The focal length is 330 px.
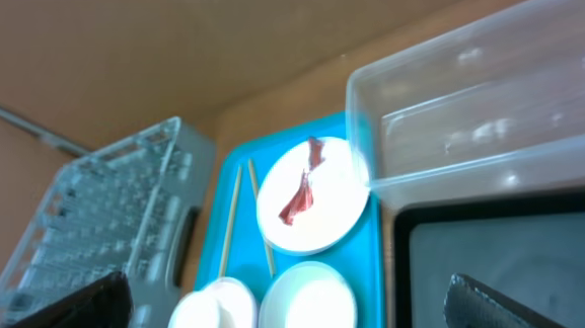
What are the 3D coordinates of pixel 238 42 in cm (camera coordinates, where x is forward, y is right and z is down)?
(62.3, -10.1, -23.1)

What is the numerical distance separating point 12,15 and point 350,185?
682 millimetres

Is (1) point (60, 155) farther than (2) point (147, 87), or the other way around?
(1) point (60, 155)

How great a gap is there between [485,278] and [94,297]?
0.35 meters

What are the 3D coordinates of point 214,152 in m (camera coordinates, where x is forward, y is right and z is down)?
(0.707, -0.168, -0.025)

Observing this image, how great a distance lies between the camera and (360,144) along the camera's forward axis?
409mm

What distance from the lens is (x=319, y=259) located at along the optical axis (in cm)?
44.5

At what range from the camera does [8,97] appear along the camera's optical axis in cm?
77.7

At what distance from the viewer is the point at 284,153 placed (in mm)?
589

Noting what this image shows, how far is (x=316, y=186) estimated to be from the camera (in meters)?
0.50

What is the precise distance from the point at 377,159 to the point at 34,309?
0.82 metres

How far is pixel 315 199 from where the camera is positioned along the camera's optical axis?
1.604 ft

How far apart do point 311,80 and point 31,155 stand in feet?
2.65

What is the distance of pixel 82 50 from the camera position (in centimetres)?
65.4

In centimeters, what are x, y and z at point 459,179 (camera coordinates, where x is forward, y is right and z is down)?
(32.1, 16.3, 1.5)

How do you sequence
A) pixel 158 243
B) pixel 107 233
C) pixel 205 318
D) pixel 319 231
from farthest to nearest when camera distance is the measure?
1. pixel 107 233
2. pixel 158 243
3. pixel 319 231
4. pixel 205 318

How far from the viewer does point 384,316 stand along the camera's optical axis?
35.6cm

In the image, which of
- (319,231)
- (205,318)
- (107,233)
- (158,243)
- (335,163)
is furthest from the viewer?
(107,233)

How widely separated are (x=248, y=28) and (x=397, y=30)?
268mm

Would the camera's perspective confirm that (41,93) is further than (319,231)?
Yes

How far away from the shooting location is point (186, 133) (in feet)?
2.15

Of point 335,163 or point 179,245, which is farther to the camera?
point 179,245

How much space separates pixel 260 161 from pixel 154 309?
30.0cm
